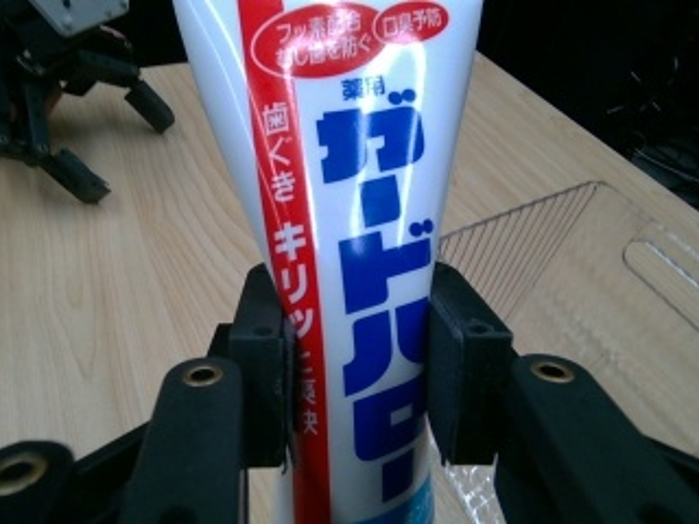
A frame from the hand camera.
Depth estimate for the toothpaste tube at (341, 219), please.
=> Around 7.5 cm.
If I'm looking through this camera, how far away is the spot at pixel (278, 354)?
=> Around 7.1 cm.
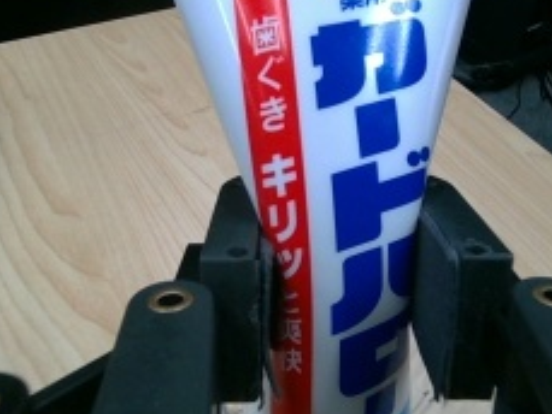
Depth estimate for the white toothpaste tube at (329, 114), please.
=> Around 7.6 cm.
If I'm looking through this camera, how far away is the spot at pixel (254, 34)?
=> Around 7.2 cm.
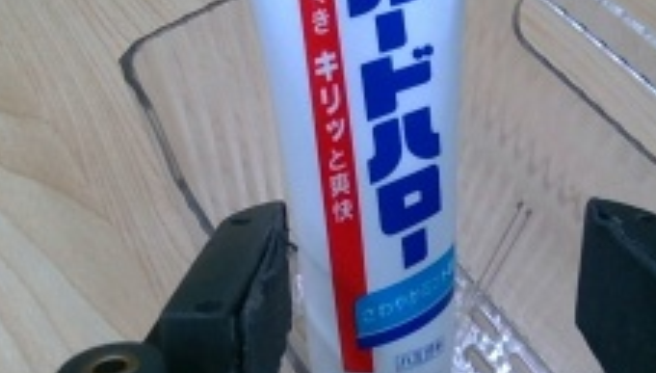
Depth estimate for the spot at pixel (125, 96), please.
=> Around 26.4 cm.
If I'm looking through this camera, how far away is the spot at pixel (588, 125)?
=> Around 15.1 cm.
